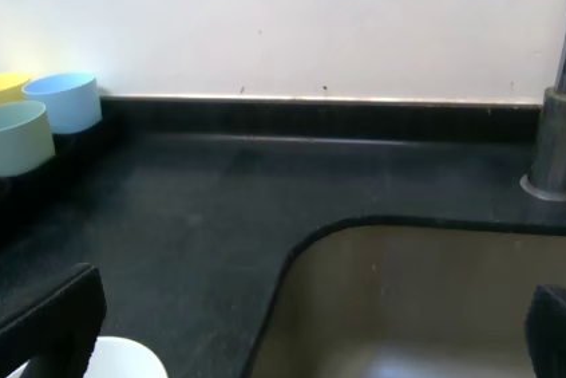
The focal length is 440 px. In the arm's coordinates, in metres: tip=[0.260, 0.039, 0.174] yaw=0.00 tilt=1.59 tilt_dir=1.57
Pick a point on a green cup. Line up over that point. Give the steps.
Green cup: pixel (3, 133)
Spot straight below the gripper: below the image
Offset right in the image ≈ -0.301 m
Offset up in the image ≈ 0.281 m
Image right, in the arm's axes = (cos(yaw), sin(yaw)) = (cos(0.00), sin(0.00)) = (1.000, 0.000)
Image up, in the arm's axes = (-sin(yaw), cos(yaw)) = (0.000, 1.000)
Move = offset right × image right + offset up × image up = -0.301 × (1.000, 0.000) + 0.281 × (0.000, 1.000) = (-0.301, 0.281) m
New position = tip + move = (0.260, 0.039) + (-0.301, 0.281) = (-0.041, 0.320) m
Distance to move = √((-0.301)² + 0.281²) = 0.412 m
Lined up before the move (within 0.02 m)? 0.412 ≥ 0.02, so no
